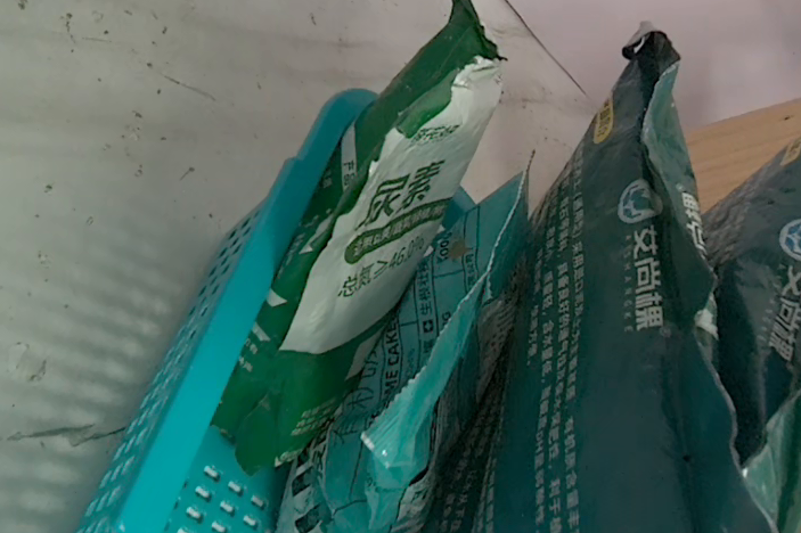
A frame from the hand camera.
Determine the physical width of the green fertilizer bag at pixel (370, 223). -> The real-world width of the green fertilizer bag at pixel (370, 223) is close to 2 inches.
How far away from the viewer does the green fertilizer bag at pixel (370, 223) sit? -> The camera sees the green fertilizer bag at pixel (370, 223) at a depth of 11 inches.
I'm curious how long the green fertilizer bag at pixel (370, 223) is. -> The object referred to as the green fertilizer bag at pixel (370, 223) is roughly 8 inches long.
